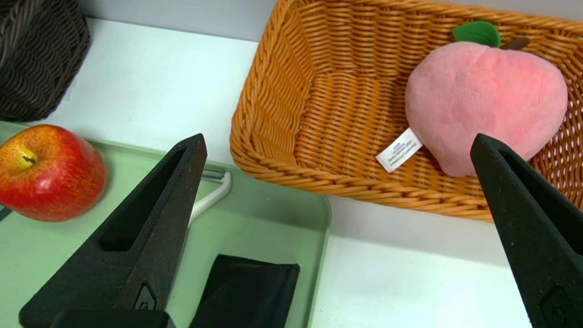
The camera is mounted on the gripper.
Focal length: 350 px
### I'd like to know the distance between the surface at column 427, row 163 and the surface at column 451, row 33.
123 millimetres.

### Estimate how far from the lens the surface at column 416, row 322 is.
287 millimetres.

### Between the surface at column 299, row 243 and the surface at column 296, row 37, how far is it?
193 millimetres.

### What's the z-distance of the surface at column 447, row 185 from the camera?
316 millimetres.

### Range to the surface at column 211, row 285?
286 millimetres.

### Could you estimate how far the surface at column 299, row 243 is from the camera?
316 millimetres.

